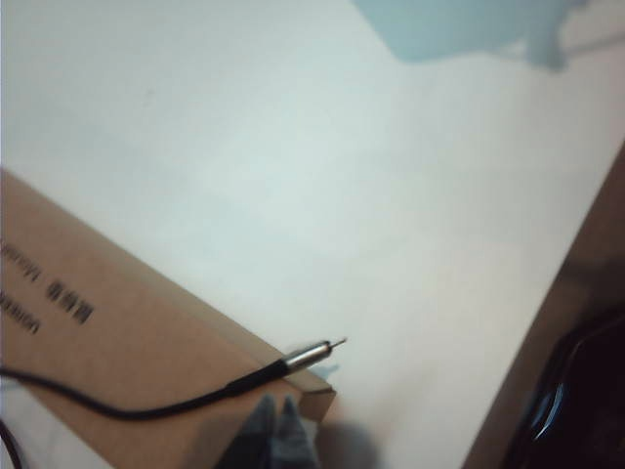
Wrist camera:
Between the plug seen at (314, 350) and the spot at pixel (296, 443), the distance is 3.6 inches.
Along the optical axis, the spot at pixel (197, 404) is offset behind the spot at pixel (296, 443) by 3.9 inches.
The range from the camera to the plug seen at (314, 350) is 6.8 inches.
The spot at pixel (516, 69) lies at roughly 10.9 inches from the camera.
Looking through the camera, the spot at pixel (131, 53) is about 13.4 inches away.
The distance from the spot at pixel (516, 69) to the spot at pixel (409, 290) is 6.1 inches.
The z-distance from the camera to the spot at pixel (575, 76) is 10.6 inches.
